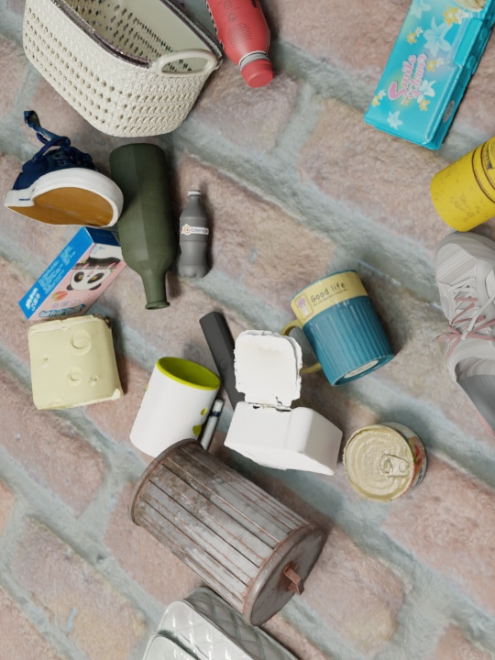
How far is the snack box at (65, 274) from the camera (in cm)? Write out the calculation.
Opposite edges: (109, 230), (32, 322)
True size parallel to the image plane ≈ 16.0 cm
Size in pixels = √((109 - 32)² + (322 - 230)²) = 120 px
Focal length ≈ 840 px
Depth = focal length × true size / size in pixels = 840 × 16.0 / 120 = 112.0 cm
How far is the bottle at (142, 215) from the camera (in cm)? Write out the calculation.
Opposite edges: (137, 142), (156, 309)
True size parallel to the image plane ≈ 21.4 cm
Size in pixels = √((156 - 137)² + (309 - 142)²) = 168 px
Depth = focal length × true size / size in pixels = 840 × 21.4 / 168 = 107.0 cm
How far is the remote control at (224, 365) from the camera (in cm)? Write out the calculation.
Opposite edges: (210, 312), (241, 401)
True size parallel to the image plane ≈ 11.8 cm
Size in pixels = √((241 - 210)² + (401 - 312)²) = 94 px
Depth = focal length × true size / size in pixels = 840 × 11.8 / 94 = 105.4 cm
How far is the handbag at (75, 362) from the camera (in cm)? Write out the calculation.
Opposite edges: (29, 368), (115, 353)
True size parallel to the image plane ≈ 11.7 cm
Size in pixels = √((115 - 29)² + (368 - 353)²) = 87 px
Depth = focal length × true size / size in pixels = 840 × 11.7 / 87 = 113.0 cm
